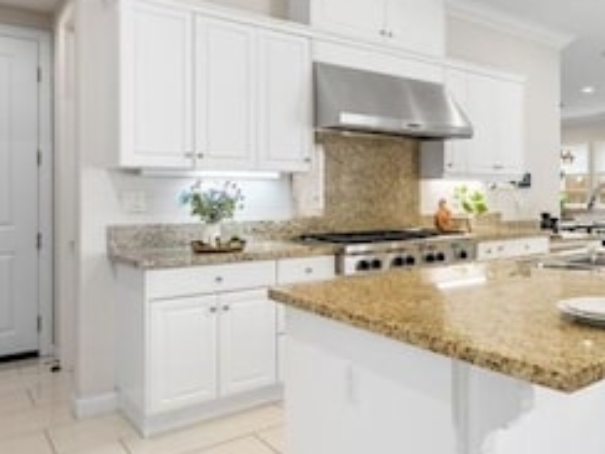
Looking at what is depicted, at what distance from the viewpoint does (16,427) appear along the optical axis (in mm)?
3517

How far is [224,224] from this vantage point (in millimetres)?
3956

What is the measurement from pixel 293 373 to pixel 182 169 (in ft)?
6.17

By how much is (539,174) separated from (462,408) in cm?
492

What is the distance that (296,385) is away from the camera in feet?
6.46

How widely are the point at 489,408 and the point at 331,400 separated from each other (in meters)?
0.58

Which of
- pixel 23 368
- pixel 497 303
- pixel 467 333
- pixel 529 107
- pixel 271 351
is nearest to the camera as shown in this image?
pixel 467 333

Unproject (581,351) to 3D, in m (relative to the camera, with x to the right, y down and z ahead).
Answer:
(0.57, 0.25, 1.10)

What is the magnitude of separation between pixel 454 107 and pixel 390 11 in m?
0.87

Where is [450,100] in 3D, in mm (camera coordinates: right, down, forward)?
(1180, -992, 4404)

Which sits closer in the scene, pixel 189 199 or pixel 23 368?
pixel 189 199

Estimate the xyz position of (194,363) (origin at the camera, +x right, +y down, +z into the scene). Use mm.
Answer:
(-499, 695, 3304)

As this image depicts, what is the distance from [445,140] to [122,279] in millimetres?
2522

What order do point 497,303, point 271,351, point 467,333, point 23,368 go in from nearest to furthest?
point 467,333 < point 497,303 < point 271,351 < point 23,368

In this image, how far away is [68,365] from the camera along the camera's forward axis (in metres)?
4.43

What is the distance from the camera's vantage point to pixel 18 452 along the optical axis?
3.20 metres

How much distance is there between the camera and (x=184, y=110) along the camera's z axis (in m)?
3.48

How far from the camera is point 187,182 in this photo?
386cm

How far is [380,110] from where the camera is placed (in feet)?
13.0

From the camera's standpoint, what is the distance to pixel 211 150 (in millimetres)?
3585

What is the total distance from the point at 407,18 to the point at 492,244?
190cm

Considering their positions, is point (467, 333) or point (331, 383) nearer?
point (467, 333)

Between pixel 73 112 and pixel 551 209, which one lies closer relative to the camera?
pixel 73 112
